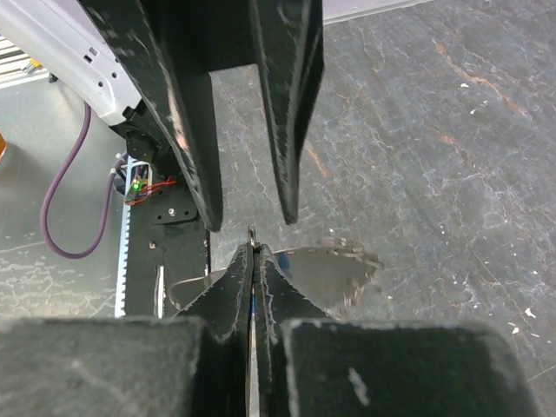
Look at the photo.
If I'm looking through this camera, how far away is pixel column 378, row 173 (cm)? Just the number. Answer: 50.5
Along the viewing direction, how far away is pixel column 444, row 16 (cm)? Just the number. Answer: 60.3
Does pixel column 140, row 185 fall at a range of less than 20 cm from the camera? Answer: no
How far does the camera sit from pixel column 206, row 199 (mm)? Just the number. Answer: 149
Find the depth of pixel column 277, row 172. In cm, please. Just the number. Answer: 14.4
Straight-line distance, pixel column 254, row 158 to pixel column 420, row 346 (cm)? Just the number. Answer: 52.1
